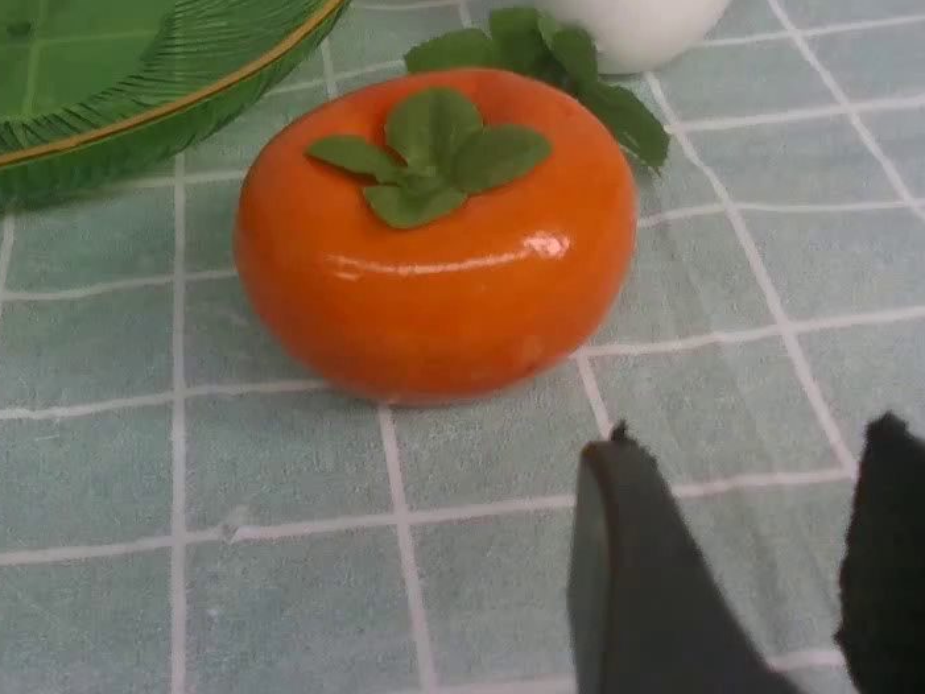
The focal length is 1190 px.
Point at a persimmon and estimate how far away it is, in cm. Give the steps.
Position in the image: (437, 239)
Opposite edges: (236, 220), (634, 247)
Size in pixels = sqrt((634 - 236)^2 + (247 - 220)^2) = 399 px
Physical size: about 8.5 cm
Distance from the camera = focal length * physical size / size in pixels = 1190 * 8.5 / 399 = 25.4 cm
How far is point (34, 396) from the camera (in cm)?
29.0
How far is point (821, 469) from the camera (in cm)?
25.6
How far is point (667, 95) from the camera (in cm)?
35.5
